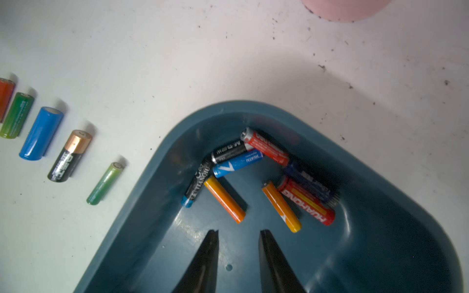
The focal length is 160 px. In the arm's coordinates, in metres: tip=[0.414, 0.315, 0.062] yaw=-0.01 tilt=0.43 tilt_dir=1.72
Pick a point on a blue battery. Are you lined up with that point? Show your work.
Blue battery: pixel (237, 163)
Going straight down, the gripper lands at: (239, 208)
Offset right in the image ≈ -0.002 m
Offset up in the image ≈ 0.036 m
Image right, in the arm's axes = (cos(yaw), sin(yaw)) = (cos(-0.01), sin(-0.01)) = (1.000, -0.010)
Image up, in the arm's axes = (-sin(yaw), cos(yaw)) = (0.010, 1.000)
Move = offset right × image right + offset up × image up = -0.002 × (1.000, -0.010) + 0.036 × (0.010, 1.000) = (-0.002, 0.036) m
Goal = tip + move = (0.414, 0.315) + (-0.002, 0.036) = (0.412, 0.351) m
Distance to move = √((-0.002)² + 0.036²) = 0.036 m
Lined up (within 0.02 m)? 0.036 ≥ 0.02, so no
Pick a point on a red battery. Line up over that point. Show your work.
Red battery: pixel (306, 201)
Going straight down, the gripper lands at: (239, 208)
Offset right in the image ≈ 0.052 m
Offset up in the image ≈ 0.010 m
Image right, in the arm's axes = (cos(yaw), sin(yaw)) = (cos(-0.01), sin(-0.01)) = (1.000, -0.010)
Image up, in the arm's axes = (-sin(yaw), cos(yaw)) = (0.010, 1.000)
Move = offset right × image right + offset up × image up = 0.052 × (1.000, -0.010) + 0.010 × (0.010, 1.000) = (0.052, 0.009) m
Goal = tip + move = (0.414, 0.315) + (0.052, 0.009) = (0.466, 0.324) m
Distance to move = √(0.052² + 0.009²) = 0.053 m
Lined up to begin with (within 0.02 m)? 0.053 ≥ 0.02, so no
